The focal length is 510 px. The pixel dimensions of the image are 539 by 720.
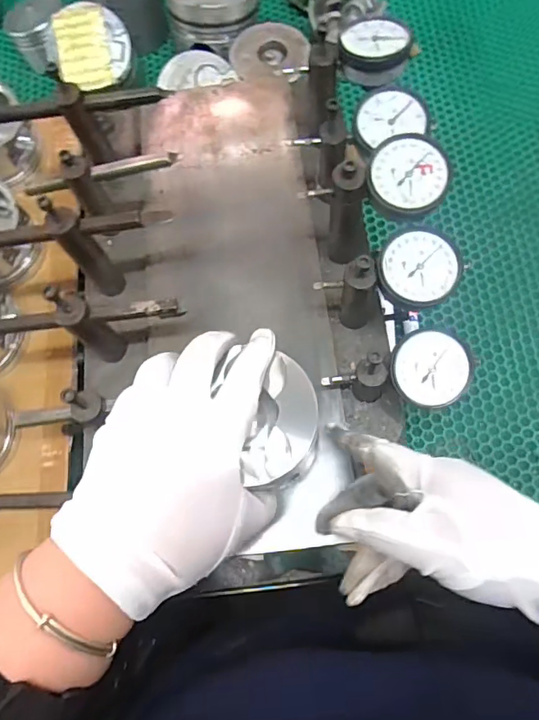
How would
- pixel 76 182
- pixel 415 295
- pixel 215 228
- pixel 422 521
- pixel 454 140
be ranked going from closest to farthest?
1. pixel 422 521
2. pixel 415 295
3. pixel 76 182
4. pixel 215 228
5. pixel 454 140

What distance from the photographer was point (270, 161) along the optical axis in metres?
0.461

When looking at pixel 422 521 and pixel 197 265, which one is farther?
pixel 197 265

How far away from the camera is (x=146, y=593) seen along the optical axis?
0.794 ft

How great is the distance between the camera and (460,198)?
0.598 m

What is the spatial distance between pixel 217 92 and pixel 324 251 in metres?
0.208

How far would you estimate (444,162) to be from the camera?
1.099ft

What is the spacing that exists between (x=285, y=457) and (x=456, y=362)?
139 mm

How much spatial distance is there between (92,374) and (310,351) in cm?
18.4

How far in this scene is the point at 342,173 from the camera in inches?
13.31

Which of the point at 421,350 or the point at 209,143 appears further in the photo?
the point at 209,143

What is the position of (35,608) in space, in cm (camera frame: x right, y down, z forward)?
(-10.4, 11.0, 22.5)

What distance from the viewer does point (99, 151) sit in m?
0.445

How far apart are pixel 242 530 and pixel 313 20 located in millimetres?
611

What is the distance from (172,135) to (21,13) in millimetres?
360

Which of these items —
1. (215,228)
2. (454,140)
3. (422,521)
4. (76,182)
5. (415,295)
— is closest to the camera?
(422,521)

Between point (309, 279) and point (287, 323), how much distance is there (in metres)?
0.044

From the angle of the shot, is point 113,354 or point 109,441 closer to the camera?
point 109,441

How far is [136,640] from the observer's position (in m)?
0.274

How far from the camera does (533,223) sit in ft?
1.928

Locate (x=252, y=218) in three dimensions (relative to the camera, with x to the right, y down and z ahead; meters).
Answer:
(-0.015, -0.124, 0.443)

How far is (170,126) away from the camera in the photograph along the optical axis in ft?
1.598

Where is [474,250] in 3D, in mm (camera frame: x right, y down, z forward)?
(233, -124, 574)
